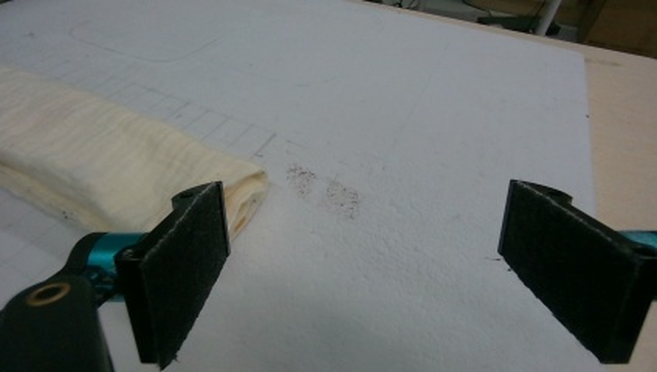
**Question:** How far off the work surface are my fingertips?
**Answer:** ~59 millimetres

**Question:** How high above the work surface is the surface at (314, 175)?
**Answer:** ~0 millimetres

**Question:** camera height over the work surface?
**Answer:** ~145 millimetres

